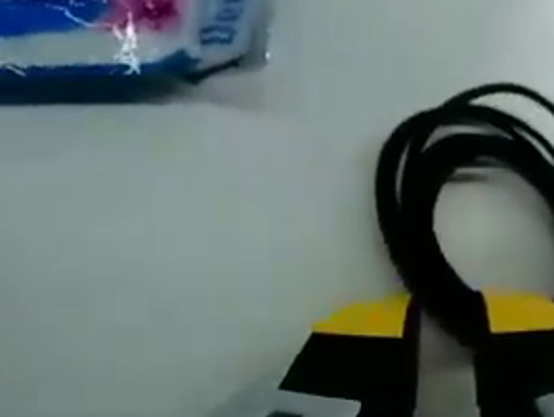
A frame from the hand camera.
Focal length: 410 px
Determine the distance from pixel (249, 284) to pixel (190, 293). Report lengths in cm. 1.8 cm.
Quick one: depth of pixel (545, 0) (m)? 0.222 m.
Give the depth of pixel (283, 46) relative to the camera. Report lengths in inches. 6.1 in.
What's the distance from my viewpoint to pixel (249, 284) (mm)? 122 mm.
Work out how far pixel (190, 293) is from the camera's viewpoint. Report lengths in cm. 11.8 cm.
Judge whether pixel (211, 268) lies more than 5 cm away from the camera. Yes.
